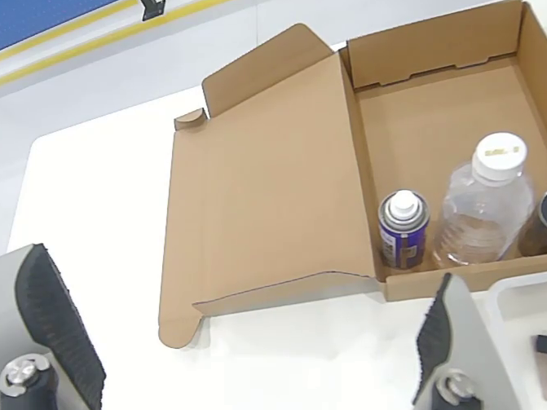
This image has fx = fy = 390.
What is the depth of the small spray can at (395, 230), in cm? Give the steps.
Physical span ~ 4.2 cm
Opposite edges: (379, 230), (426, 230)
Span in pixels = 426 - 379 = 47 px
Depth = focal length * physical span / span in pixels = 390 * 4.2 / 47 = 34.9 cm
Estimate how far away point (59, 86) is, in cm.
223.1
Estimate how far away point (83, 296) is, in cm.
54.8
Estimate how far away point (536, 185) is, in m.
0.412
